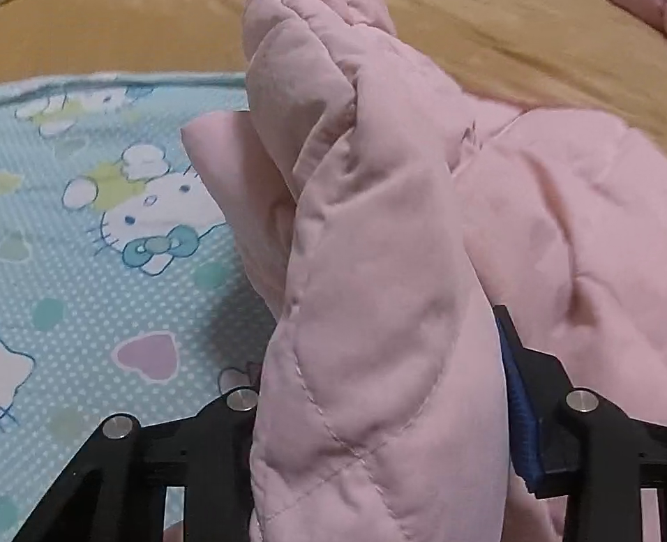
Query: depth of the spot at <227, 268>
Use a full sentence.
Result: From the lens, the spot at <227, 268> is about 249 mm away.
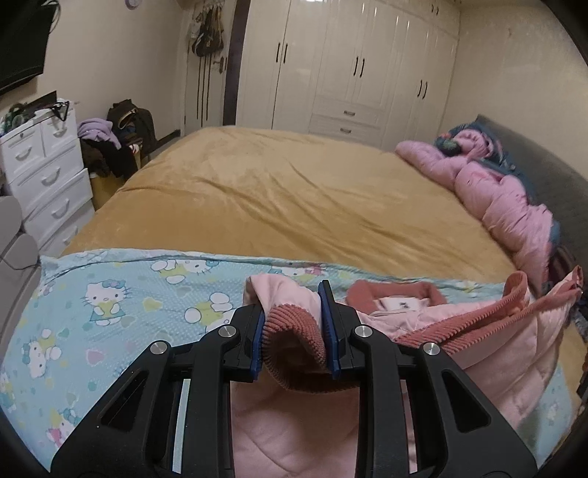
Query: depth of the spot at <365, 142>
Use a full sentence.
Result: From the lens, the spot at <365, 142> is about 2302 mm away.
